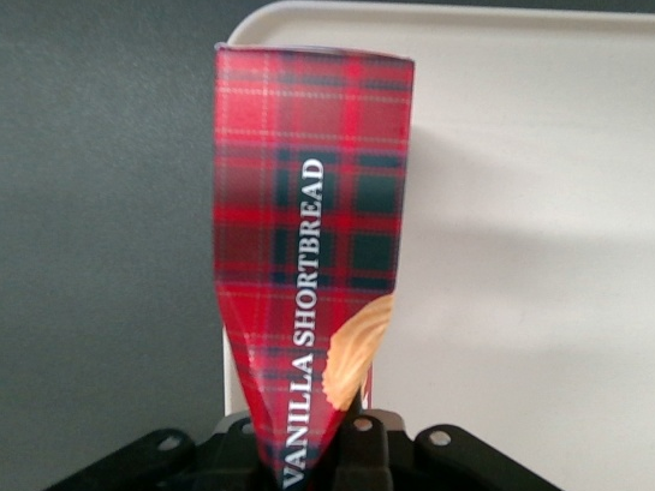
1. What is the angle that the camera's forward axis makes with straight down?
9 deg.
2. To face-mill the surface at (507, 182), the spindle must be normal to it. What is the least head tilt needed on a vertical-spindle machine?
0 deg.
